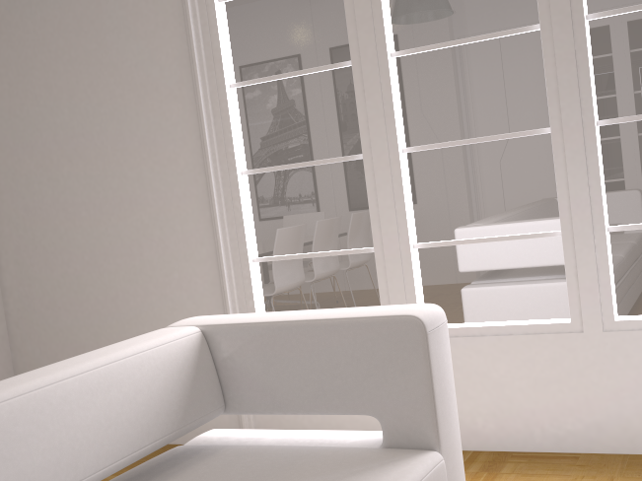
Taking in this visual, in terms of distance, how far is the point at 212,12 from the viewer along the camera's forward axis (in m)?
4.01

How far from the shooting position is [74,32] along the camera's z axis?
4.36 m

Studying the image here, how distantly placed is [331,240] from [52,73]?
1.72m

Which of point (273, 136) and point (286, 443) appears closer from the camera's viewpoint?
point (286, 443)

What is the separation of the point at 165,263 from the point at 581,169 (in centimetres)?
202

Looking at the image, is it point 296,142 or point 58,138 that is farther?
point 58,138

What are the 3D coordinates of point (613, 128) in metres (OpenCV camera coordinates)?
(1.12, -0.43, 3.37)

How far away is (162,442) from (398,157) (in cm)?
191

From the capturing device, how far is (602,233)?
339 cm

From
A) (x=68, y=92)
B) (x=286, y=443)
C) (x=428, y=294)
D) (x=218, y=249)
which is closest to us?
(x=286, y=443)

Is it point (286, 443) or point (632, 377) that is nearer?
point (286, 443)

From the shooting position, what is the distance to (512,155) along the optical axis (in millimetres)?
3544

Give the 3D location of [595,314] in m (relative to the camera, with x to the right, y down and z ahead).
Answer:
(1.07, 0.29, 3.42)

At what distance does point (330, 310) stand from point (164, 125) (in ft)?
6.93

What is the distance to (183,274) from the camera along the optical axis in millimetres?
4234

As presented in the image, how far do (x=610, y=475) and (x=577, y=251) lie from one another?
85cm

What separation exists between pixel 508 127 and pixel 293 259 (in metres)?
1.14

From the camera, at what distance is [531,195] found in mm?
3529

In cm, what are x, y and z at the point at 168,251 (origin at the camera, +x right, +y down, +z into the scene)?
(-75, 6, 426)

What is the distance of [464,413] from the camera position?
3.70 metres

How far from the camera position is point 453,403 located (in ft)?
7.49

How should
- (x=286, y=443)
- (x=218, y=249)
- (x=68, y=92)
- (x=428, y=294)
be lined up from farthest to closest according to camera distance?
(x=68, y=92) → (x=218, y=249) → (x=428, y=294) → (x=286, y=443)

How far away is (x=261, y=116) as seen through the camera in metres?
4.01
